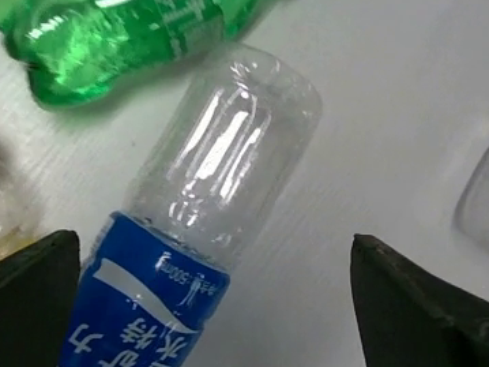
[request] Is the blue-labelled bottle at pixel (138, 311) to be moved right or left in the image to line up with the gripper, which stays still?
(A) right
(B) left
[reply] (A)
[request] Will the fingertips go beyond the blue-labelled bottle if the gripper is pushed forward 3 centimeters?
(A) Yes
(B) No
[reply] (A)
